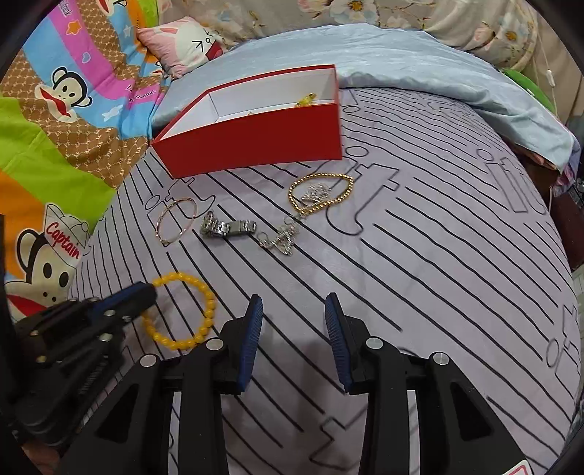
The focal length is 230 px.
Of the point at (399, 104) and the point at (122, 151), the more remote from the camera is the point at (122, 151).
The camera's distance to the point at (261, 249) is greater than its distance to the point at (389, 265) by 3.1 cm.
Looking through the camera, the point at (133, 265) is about 21.0 cm away.
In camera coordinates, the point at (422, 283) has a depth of 14.3 cm.
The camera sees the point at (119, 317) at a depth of 10.7 cm.
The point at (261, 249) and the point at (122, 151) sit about 49.5 cm from each other.
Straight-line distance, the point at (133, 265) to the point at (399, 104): 43.0 cm.
